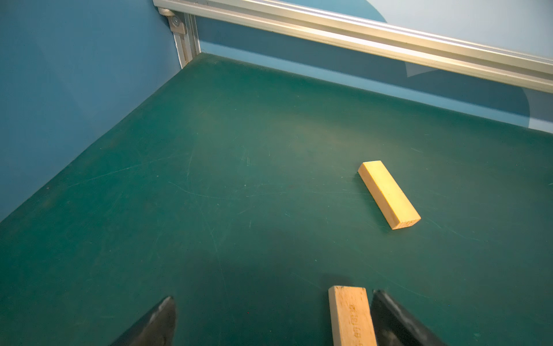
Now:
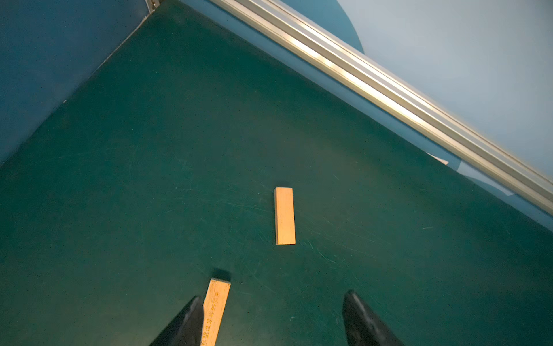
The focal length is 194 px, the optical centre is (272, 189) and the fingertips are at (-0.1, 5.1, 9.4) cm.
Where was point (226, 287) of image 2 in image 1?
[362, 295]
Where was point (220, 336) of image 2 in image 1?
out of view
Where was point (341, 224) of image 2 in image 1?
[454, 194]
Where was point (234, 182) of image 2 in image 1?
[310, 170]
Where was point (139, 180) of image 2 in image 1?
[200, 183]
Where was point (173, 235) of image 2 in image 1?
[256, 239]
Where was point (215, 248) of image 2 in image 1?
[316, 247]
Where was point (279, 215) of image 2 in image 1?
[383, 190]
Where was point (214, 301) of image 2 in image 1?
[354, 321]
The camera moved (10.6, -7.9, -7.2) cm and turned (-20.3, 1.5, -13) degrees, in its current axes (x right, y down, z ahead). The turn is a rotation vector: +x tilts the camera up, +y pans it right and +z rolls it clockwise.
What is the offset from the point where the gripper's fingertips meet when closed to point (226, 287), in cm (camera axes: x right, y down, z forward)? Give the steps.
Same point in image 1: (362, 295)
Lens distortion: small
Corrected for the turn = (362, 295) rotated by (20.3, -1.5, 13) degrees = (330, 231)
Shift in x = 330 - 226 = 104 px
Pixels from centre = 330 - 272 = 58 px
Depth = (focal length * move right - pixels from centre * move ahead) / shift = (194 * 10.6 - 58 * (-7.2)) / 104 = (2056.4 - (-417.6)) / 104 = 2474 / 104 = 23.8 cm
Right of the camera ~ -5.6 cm
Down from the camera ~ 11.1 cm
From the fingertips = (right, down, depth) - fingertips = (-5.6, 11.1, 23.8) - (-0.1, 5.1, 9.4) = (-5.5, 6.0, 14.4) cm
Between the fingers? no
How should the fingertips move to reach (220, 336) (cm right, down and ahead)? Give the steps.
Same point in image 1: out of view, so can't triangulate
Estimated depth ~ 23.3 cm
Right of the camera ~ -6.2 cm
Down from the camera ~ 16.3 cm
From the fingertips = (right, down, depth) - fingertips = (-6.2, 16.3, 23.3) - (-0.1, 5.1, 9.4) = (-6.1, 11.2, 13.9) cm
Between the fingers? no
